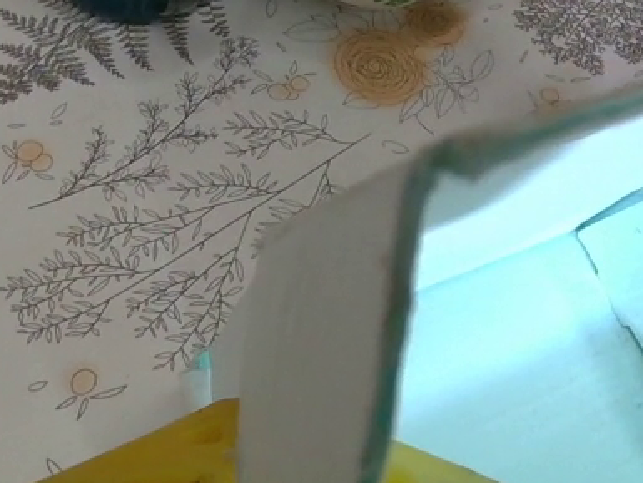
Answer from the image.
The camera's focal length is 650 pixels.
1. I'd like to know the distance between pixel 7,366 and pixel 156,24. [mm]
161mm.
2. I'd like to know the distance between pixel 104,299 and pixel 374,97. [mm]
142mm.
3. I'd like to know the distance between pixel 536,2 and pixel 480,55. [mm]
52mm.
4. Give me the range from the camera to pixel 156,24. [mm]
281mm.
